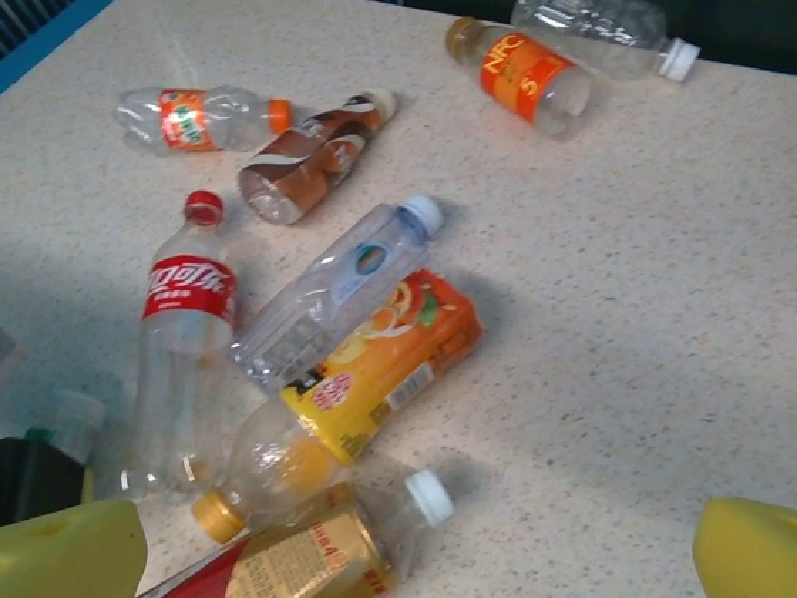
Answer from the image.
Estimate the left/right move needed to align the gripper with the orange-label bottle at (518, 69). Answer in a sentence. The left-right offset of the orange-label bottle at (518, 69) with respect to the end effector is 86 mm right.
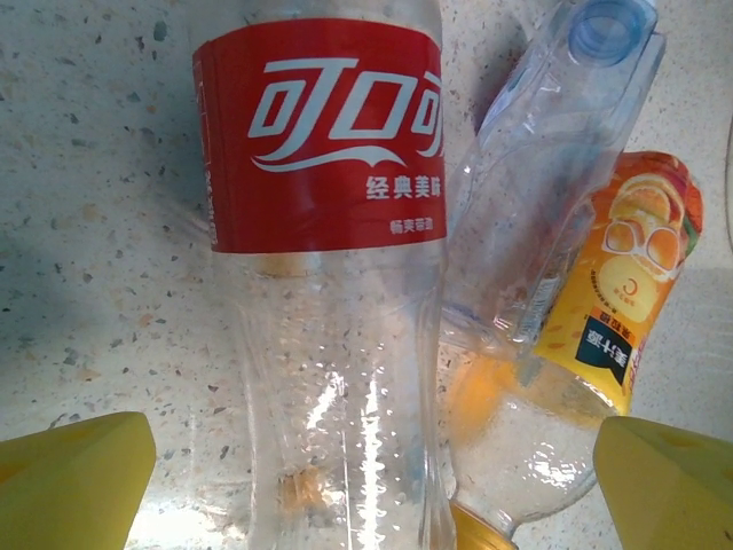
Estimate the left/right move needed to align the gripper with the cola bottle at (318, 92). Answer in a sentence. The left-right offset of the cola bottle at (318, 92) with respect to the end effector is 11 mm left.
